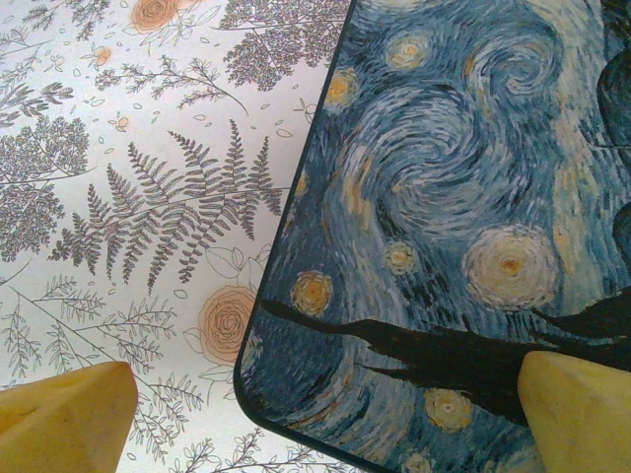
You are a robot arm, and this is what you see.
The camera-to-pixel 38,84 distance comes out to twenty-nine centimetres.
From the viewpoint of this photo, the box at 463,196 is eleven centimetres away.
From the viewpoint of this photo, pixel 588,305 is nine centimetres away.
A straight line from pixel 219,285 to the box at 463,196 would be fourteen centimetres long.
